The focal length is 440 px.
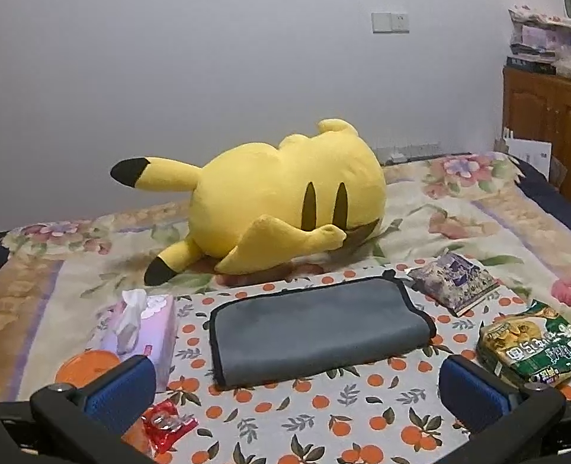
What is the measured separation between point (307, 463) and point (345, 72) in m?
1.670

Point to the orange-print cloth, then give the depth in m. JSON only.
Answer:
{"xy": [326, 416], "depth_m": 0.482}

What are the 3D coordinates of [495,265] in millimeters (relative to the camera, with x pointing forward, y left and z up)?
(764, -395, -60)

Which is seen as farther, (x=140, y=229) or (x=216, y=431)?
(x=140, y=229)

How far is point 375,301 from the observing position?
66.0 cm

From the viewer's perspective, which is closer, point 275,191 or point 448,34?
point 275,191

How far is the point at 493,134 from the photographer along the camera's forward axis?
200.1 cm

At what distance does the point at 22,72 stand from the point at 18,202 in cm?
59.6

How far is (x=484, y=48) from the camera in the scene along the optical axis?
5.918 feet

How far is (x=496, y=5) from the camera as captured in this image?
5.630ft

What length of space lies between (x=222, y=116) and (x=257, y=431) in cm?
151.9

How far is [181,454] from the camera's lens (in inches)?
17.40

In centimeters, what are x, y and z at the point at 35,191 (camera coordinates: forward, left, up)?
(176.4, 113.0, 19.8)

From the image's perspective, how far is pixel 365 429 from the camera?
0.458 metres

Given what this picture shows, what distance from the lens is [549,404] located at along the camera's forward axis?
8.1 centimetres

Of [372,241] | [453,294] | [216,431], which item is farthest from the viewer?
[372,241]

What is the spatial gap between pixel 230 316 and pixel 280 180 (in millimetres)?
279

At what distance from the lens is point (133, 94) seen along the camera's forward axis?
1680 mm
